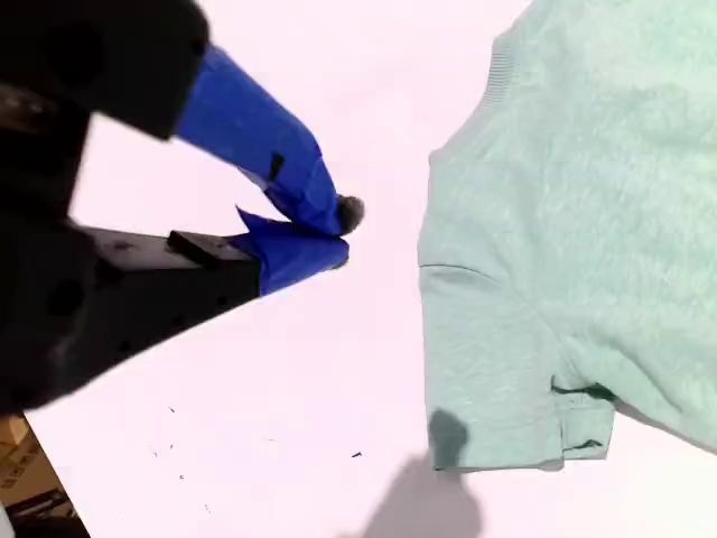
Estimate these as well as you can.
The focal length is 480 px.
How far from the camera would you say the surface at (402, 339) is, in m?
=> around 0.205 m
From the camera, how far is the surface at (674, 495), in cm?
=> around 14.1 cm
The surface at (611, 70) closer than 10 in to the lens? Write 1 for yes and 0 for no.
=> 1
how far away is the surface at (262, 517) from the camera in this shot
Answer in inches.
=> around 8.7 in
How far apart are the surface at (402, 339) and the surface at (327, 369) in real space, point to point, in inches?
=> around 1.7 in
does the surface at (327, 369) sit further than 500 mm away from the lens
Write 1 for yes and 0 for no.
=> 0
